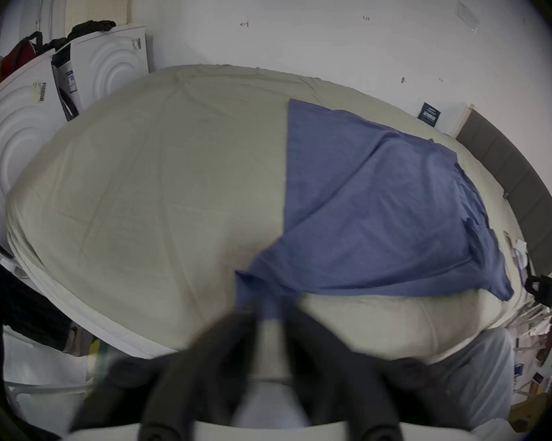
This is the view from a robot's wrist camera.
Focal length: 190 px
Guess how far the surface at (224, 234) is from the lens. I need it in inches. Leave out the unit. 7.5
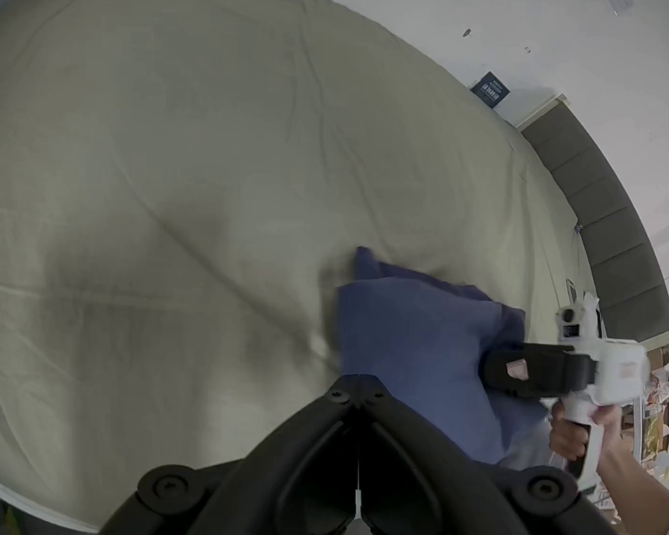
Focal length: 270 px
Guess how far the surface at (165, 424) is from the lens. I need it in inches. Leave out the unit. 4.2
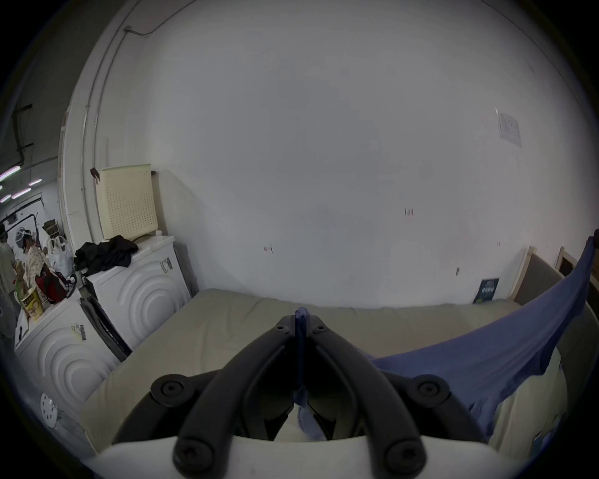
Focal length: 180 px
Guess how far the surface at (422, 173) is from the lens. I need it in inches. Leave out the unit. 23.0
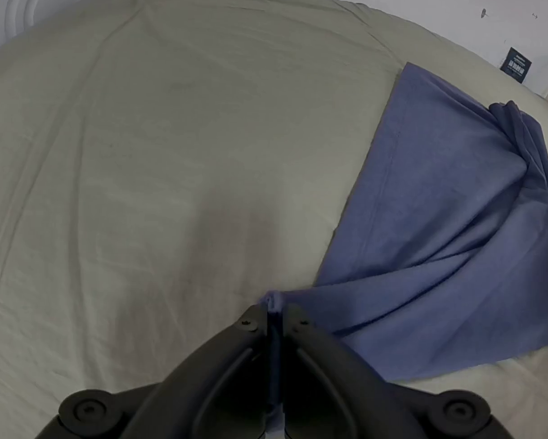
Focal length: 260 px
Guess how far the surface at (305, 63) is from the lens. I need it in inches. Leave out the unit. 10.1
